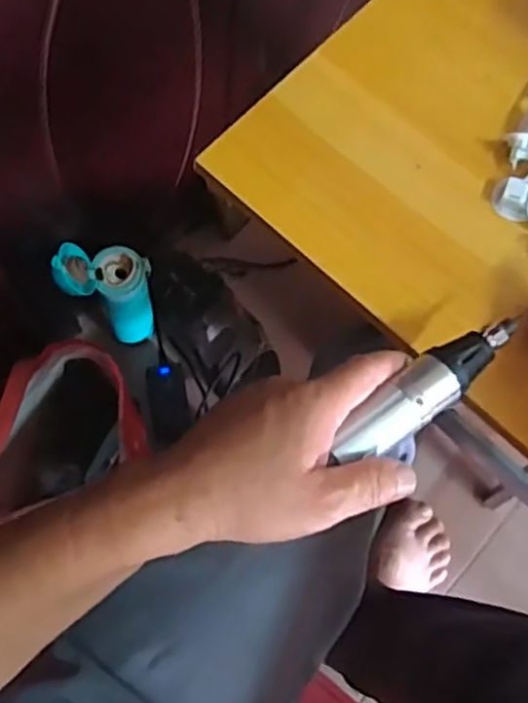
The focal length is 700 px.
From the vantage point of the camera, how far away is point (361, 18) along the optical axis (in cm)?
53.2

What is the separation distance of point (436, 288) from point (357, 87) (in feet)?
0.533

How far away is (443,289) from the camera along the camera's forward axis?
0.486 meters

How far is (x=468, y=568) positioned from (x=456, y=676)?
35.1 centimetres

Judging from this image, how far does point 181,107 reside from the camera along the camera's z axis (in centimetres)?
80.8

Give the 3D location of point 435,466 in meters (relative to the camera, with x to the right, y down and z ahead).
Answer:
(0.214, 0.148, 0.957)

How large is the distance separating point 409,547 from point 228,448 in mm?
602

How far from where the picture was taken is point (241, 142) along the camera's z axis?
49.5 cm

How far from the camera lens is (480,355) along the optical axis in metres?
0.413

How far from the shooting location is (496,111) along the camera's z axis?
1.727 feet

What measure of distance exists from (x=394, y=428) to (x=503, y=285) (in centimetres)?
15.4

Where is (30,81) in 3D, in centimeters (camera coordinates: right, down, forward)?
(-17.5, -20.0, 49.0)

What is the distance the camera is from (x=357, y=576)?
54.9 cm

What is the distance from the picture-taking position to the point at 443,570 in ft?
2.953

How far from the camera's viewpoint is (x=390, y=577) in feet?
2.777

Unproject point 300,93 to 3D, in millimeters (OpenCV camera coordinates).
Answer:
(23, -188, 509)

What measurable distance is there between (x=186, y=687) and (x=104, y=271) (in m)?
0.456
